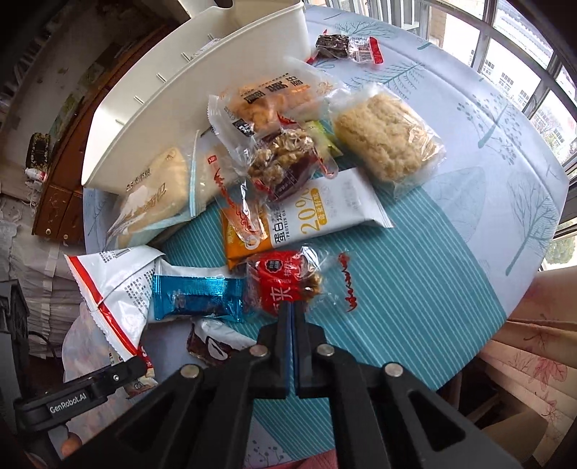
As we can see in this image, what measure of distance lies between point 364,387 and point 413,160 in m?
0.148

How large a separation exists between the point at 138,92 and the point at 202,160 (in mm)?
290

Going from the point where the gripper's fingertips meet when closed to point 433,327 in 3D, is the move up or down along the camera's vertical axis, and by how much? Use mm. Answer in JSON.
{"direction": "down", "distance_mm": 24}

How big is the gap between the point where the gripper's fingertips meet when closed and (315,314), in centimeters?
3.9

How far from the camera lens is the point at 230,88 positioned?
0.182 metres

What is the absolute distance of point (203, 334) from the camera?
0.159 meters

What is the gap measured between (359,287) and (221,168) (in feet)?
0.515

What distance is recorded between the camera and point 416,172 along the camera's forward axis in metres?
0.138

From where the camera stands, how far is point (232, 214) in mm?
168

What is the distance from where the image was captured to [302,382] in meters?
0.065

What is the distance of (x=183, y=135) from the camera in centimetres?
20.1

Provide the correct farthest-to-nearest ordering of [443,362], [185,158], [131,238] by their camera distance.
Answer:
1. [185,158]
2. [131,238]
3. [443,362]

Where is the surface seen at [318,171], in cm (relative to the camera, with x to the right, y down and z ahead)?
(2.2, -5.7, 15.5)

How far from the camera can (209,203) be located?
191mm

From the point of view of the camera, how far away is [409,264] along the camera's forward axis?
0.147 meters

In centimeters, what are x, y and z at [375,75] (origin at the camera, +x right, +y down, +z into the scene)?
(9.6, -19.4, 17.6)

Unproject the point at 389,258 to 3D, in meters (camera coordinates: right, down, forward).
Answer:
(0.074, 0.007, 0.152)

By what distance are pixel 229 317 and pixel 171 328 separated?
92 mm

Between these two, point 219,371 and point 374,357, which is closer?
point 219,371

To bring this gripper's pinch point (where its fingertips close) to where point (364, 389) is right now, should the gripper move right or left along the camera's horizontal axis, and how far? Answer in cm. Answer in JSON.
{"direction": "right", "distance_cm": 2.2}

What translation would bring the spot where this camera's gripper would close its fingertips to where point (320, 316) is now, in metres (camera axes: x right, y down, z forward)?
(0.022, 0.014, 0.030)

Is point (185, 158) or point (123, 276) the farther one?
point (185, 158)

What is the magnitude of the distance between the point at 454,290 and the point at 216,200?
0.223 metres

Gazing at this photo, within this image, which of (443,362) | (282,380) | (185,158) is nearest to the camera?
(282,380)

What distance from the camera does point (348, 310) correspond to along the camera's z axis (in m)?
0.154

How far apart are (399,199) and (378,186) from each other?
2.0 centimetres

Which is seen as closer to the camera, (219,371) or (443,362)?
(219,371)
